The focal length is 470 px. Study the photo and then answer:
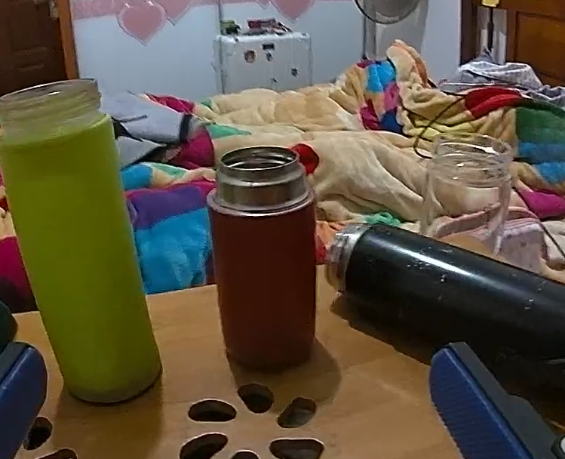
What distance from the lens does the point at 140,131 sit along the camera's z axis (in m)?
0.796

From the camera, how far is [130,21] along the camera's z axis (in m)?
1.917

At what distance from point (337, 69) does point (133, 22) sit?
1054mm

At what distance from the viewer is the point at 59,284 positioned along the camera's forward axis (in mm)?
214

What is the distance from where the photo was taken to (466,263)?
0.273m

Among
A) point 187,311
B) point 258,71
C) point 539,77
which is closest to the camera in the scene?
point 187,311

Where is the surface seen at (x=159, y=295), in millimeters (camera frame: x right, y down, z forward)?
(-97, 53, 359)

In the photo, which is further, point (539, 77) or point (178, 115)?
point (539, 77)

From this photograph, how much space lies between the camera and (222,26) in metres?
1.853

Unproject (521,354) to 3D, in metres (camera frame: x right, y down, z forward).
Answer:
(0.144, 0.074, 0.244)

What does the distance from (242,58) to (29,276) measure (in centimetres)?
165.2

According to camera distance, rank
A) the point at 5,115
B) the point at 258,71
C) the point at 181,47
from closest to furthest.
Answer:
the point at 5,115
the point at 258,71
the point at 181,47

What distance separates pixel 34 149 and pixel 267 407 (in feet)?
0.618

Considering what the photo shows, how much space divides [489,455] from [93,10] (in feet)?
7.333

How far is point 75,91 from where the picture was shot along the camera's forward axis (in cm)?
19.3

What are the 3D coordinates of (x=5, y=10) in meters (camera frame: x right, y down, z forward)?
(-1.569, -1.267, 2.103)

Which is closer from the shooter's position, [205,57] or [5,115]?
[5,115]

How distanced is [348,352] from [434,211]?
121mm

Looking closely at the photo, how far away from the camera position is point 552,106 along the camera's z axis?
29.52 inches

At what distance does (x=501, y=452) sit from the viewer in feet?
0.257

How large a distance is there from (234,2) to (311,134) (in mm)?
1483

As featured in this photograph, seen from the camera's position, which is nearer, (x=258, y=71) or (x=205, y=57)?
(x=258, y=71)

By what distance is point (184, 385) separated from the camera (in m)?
0.269
